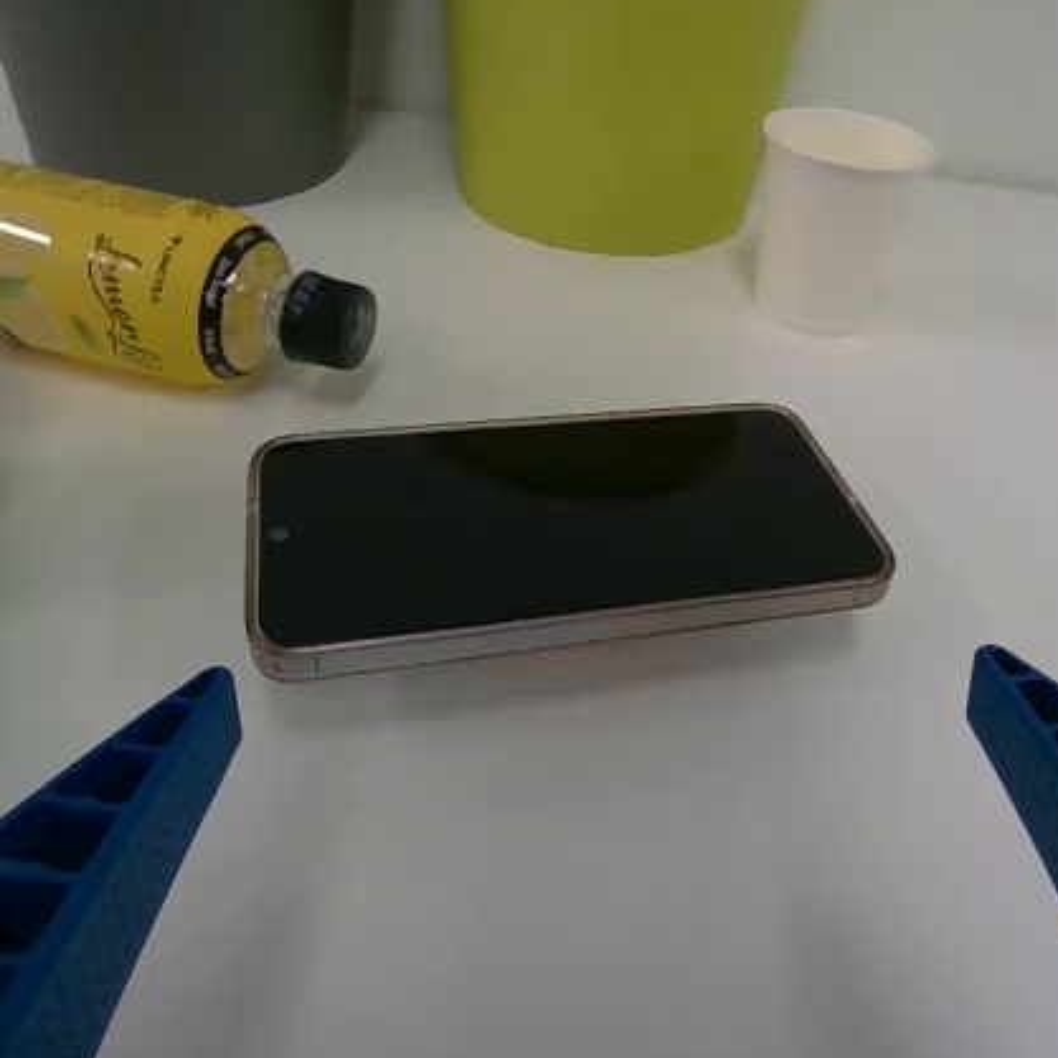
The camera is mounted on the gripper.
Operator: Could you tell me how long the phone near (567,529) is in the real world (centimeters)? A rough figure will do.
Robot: 16 centimeters
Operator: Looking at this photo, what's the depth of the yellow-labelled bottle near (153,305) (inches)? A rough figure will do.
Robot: 13 inches
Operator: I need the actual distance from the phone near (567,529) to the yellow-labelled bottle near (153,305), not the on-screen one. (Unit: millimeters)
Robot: 164 millimeters
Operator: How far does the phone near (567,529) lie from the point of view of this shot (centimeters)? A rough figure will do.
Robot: 26 centimeters
